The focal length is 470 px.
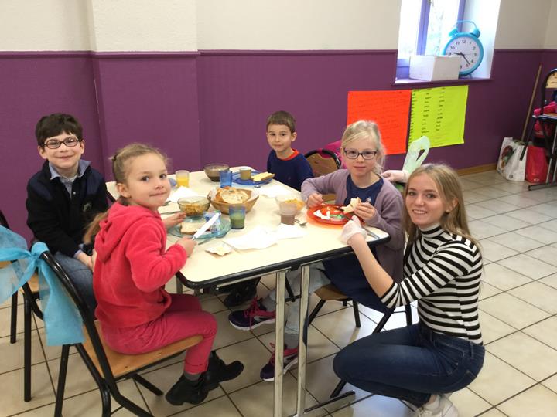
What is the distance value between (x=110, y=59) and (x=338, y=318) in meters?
2.03

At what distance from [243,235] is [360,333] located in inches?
40.8

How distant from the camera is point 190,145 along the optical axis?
10.7 ft

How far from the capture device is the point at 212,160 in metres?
3.59

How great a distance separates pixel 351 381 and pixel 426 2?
419cm

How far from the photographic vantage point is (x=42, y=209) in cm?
191

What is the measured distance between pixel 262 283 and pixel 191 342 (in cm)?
132

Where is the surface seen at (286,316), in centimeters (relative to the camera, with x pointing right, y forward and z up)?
(4, 207, -48)

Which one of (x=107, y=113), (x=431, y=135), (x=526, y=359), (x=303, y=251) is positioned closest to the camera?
(x=303, y=251)

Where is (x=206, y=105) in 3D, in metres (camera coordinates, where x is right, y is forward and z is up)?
(-0.53, 3.44, 0.75)

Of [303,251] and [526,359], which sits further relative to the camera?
[526,359]

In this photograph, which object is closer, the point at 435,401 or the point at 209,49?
the point at 435,401

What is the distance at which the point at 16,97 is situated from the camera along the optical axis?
2812 mm

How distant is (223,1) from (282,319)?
8.20ft

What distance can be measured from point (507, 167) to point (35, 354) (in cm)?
484

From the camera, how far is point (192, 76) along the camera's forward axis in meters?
3.13

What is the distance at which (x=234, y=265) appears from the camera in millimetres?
1474

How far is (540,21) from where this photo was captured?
16.6ft

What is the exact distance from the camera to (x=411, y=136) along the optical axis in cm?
455

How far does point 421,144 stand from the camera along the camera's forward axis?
2.44 meters

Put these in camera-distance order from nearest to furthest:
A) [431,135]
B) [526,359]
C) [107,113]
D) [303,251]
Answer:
[303,251] < [526,359] < [107,113] < [431,135]

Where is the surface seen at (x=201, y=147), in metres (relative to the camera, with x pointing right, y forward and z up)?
(-0.57, 3.50, 0.45)

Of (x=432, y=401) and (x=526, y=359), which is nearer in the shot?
(x=432, y=401)
